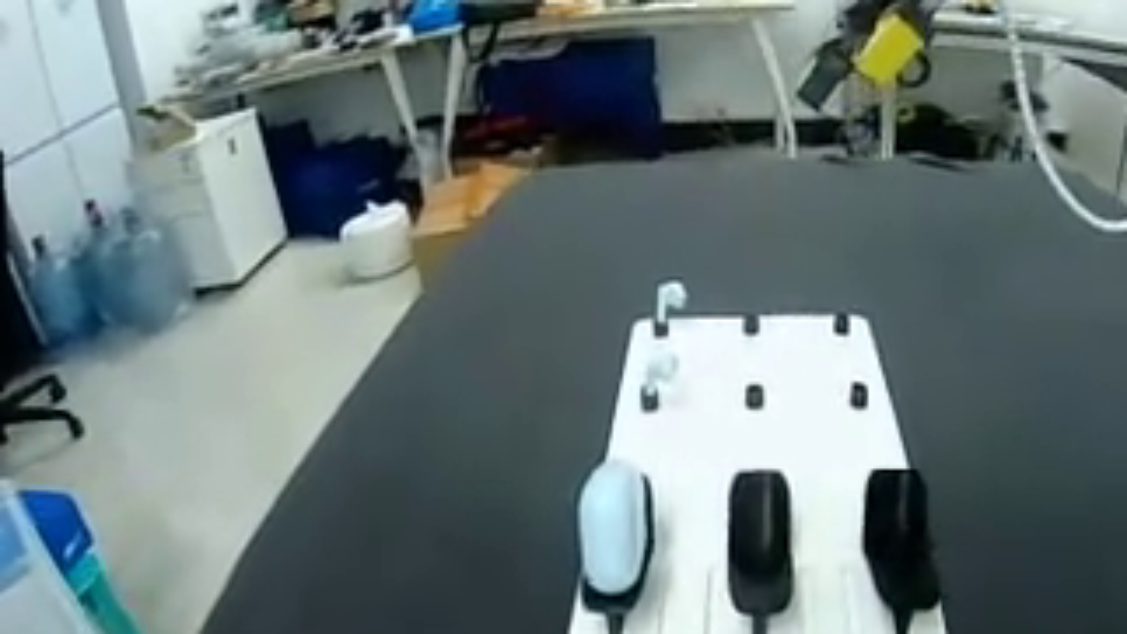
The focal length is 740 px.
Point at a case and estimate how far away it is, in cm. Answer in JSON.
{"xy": [617, 534], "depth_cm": 28.3}
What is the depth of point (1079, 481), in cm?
34.8
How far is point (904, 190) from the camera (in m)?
0.697
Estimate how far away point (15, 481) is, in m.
1.666
